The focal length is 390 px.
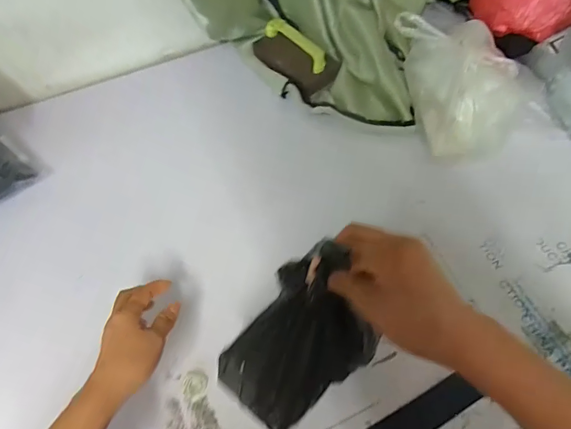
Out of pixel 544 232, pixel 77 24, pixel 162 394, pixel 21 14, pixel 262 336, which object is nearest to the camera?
pixel 262 336

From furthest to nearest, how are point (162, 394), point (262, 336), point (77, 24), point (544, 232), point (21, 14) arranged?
1. point (77, 24)
2. point (21, 14)
3. point (544, 232)
4. point (162, 394)
5. point (262, 336)

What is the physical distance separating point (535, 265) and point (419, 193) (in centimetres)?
18.3

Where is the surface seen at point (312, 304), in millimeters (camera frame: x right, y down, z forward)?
(22, 73, 317)

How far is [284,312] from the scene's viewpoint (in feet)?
1.100

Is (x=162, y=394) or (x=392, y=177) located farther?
(x=392, y=177)

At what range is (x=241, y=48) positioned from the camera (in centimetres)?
77.1

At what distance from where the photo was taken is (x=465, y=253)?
56.5cm

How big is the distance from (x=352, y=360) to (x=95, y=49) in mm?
760

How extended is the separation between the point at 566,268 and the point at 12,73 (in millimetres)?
958

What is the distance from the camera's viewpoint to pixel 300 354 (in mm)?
326

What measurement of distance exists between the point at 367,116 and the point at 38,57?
0.610 metres

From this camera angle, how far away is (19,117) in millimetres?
699

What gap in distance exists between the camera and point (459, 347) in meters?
0.262

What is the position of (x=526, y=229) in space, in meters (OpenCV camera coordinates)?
(0.349, 0.022, 0.570)

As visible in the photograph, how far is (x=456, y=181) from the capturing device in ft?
1.954

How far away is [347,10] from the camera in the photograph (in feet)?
2.173

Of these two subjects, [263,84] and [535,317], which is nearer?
[535,317]

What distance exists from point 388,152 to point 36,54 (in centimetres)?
65.4

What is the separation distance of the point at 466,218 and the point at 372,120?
0.220 m

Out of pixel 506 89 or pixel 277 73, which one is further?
pixel 277 73

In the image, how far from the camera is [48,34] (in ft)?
2.330

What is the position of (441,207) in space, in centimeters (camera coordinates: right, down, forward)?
(23.3, -1.1, 58.9)
